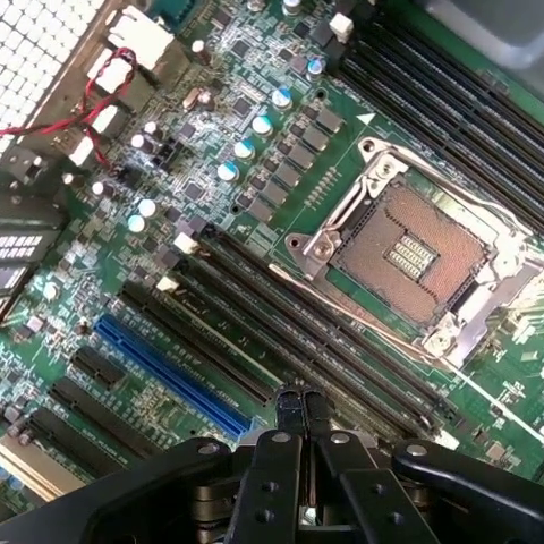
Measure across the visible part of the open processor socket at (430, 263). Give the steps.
Actual size ≈ 8.5 cm
Edge pixels: (339, 203), (497, 307)
Apparent size = √((497 − 339)² + (307 − 203)²) = 189 px
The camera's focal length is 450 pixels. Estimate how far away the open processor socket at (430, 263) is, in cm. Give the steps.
Depth = focal length × actual size / apparent size = 450 × 8.5 / 189 = 20.2 cm
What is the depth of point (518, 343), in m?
0.209
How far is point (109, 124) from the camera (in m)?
0.200
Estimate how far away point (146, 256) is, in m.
0.219
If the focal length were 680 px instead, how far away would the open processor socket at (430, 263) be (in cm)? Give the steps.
Depth = focal length × actual size / apparent size = 680 × 8.5 / 189 = 30.6 cm
